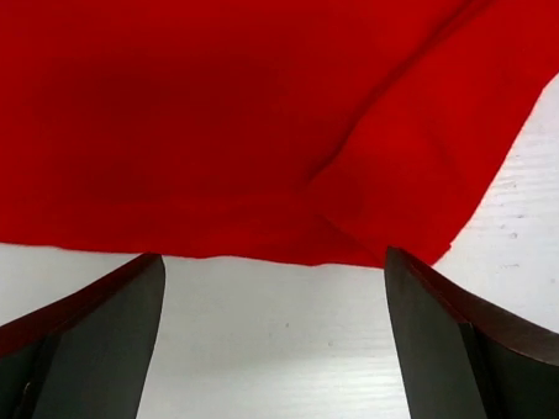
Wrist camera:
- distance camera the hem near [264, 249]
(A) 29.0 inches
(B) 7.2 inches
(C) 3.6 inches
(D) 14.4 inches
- B
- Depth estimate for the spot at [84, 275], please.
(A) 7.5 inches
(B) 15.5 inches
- A
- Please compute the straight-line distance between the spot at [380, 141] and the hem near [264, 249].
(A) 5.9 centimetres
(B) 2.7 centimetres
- A
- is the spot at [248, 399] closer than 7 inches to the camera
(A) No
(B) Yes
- A
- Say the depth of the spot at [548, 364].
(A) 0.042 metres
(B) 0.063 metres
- B
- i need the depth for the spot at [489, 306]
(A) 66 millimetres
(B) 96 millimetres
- B
